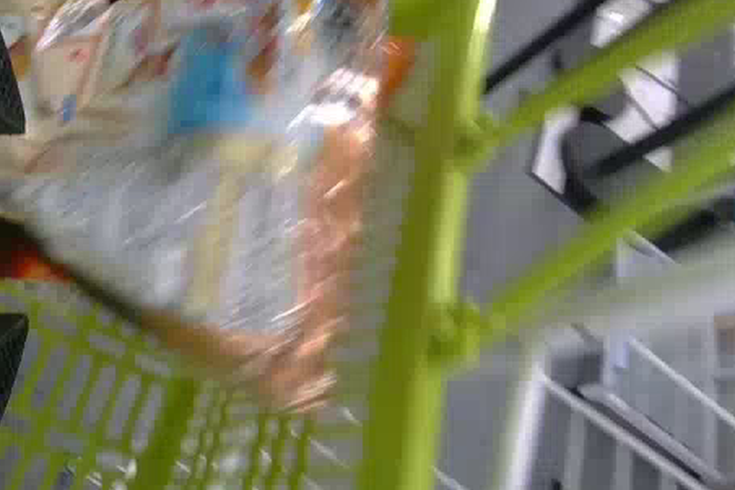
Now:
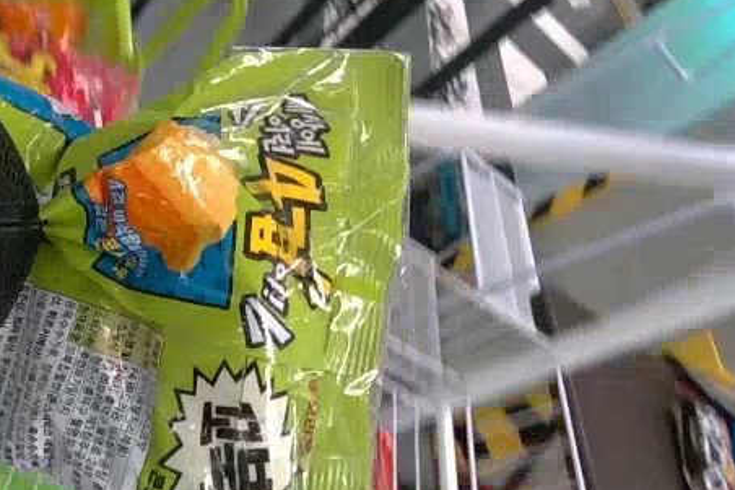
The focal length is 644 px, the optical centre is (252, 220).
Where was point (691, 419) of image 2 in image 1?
out of view
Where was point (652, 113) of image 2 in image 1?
out of view
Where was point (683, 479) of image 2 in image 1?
out of view
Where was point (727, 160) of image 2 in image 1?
out of view
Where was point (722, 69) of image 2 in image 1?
out of view
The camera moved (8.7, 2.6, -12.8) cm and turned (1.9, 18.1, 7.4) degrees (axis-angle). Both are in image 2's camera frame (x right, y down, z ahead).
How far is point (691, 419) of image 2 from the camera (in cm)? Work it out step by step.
In image 1: out of view, so can't triangulate
Estimated depth: about 113.7 cm
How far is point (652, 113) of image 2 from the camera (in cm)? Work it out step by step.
In image 1: out of view, so can't triangulate
Estimated depth: about 182.1 cm
